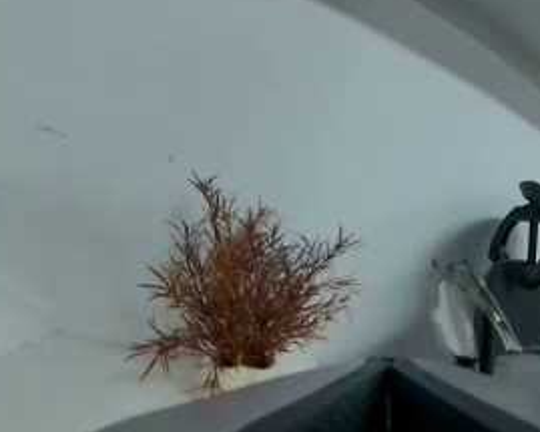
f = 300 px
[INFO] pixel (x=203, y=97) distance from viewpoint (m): 0.409
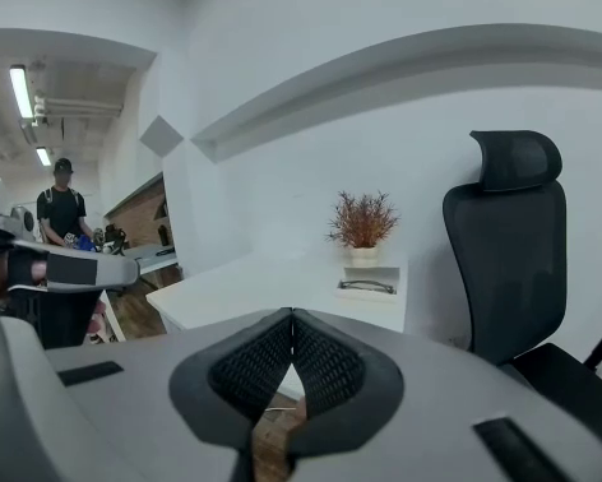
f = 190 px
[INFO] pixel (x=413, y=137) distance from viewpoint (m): 0.548
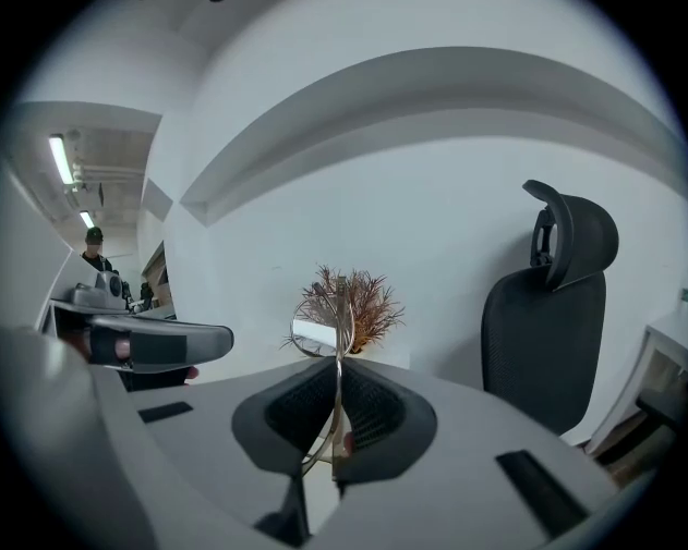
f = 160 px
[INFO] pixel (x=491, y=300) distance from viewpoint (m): 0.160
